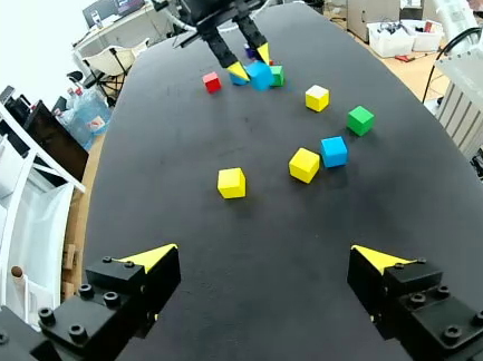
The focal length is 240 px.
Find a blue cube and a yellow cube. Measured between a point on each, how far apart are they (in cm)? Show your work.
Blue cube: pixel (335, 153), depth ~ 30.5 cm
Yellow cube: pixel (305, 161), depth ~ 30.6 cm
Gap in the image plane ~ 4.3 cm
Depth gap = 30.6 - 30.5 = 0.1 cm
Distance = sqrt(gap in the image plane**2 + depth gap**2) = sqrt(4.3**2 + 0.1**2) = 4.3 cm
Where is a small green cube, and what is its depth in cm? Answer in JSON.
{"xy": [280, 77], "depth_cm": 44.0}
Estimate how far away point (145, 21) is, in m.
2.492
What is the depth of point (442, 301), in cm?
5.3
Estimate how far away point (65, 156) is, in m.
1.362
